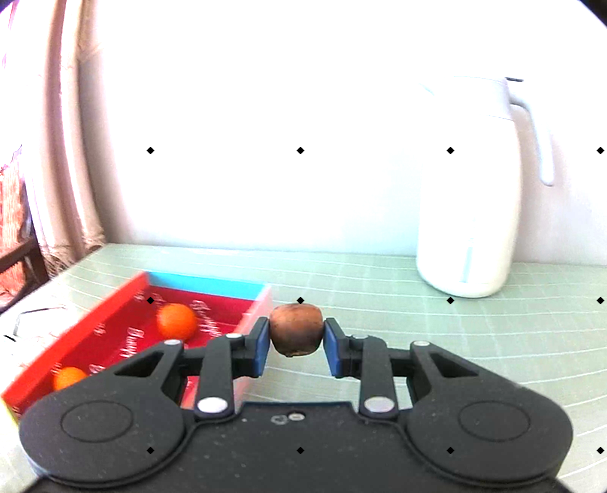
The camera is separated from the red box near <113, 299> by 25.5 centimetres.
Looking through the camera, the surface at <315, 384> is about 21.6 centimetres away.
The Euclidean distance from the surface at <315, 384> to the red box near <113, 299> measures 22.4 centimetres.
